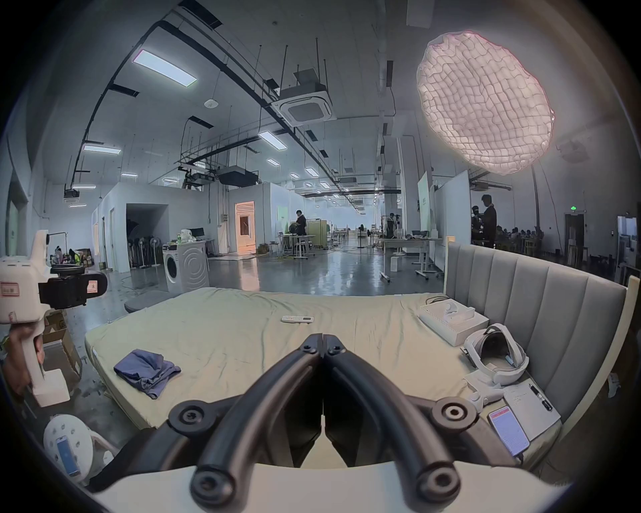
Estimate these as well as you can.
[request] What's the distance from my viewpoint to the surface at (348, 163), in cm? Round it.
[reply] Its depth is about 739 centimetres.
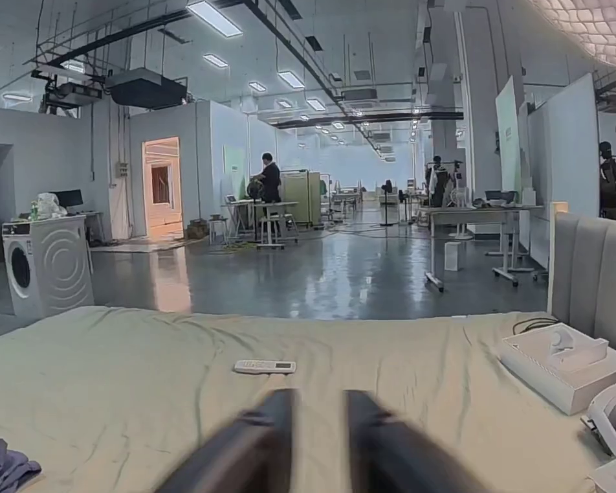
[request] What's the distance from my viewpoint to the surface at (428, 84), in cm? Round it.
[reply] Its depth is about 675 centimetres.
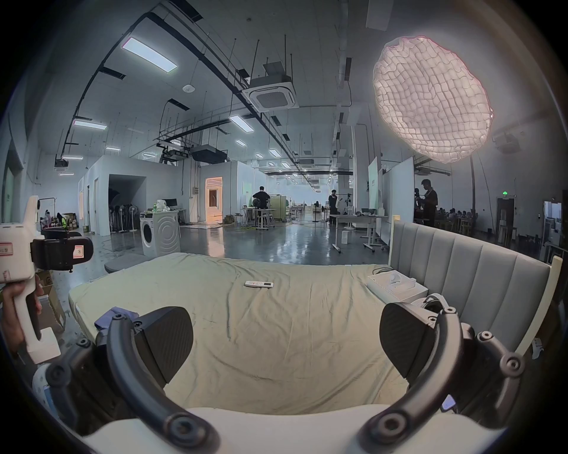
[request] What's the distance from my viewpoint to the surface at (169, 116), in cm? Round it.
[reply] Its depth is about 478 centimetres.
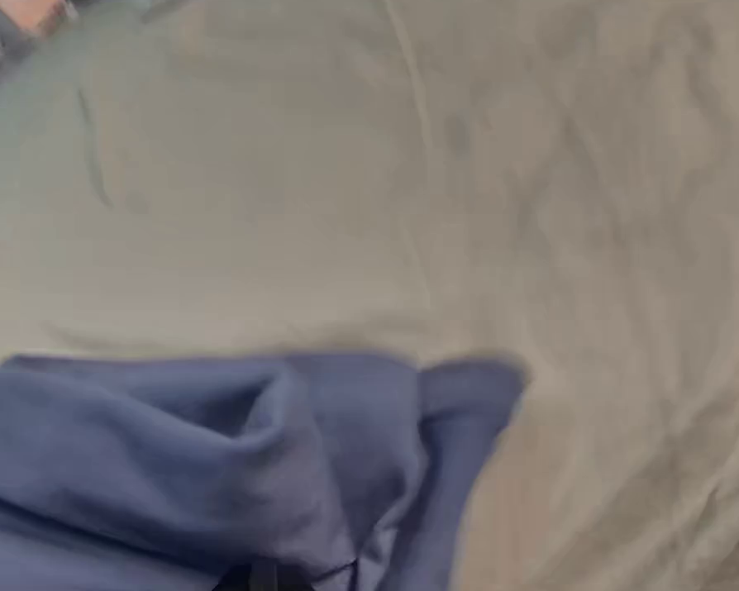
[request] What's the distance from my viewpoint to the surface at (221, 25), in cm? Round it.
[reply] Its depth is about 33 centimetres.
